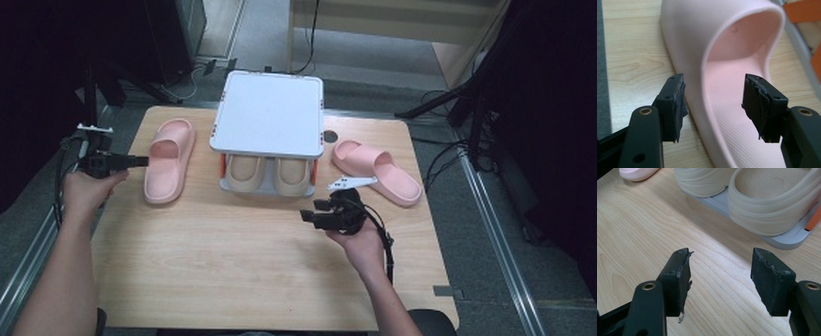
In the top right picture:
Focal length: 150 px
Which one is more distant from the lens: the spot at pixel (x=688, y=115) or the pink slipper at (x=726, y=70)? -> The pink slipper at (x=726, y=70).
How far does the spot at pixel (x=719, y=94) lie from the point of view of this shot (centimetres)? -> 17.4 centimetres.
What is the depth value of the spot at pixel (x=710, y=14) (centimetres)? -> 12.4 centimetres.
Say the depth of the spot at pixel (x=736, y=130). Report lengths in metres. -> 0.165 metres.
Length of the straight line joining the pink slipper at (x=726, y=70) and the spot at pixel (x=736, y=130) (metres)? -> 0.072 metres.
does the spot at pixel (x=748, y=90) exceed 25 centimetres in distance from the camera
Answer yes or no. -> No.
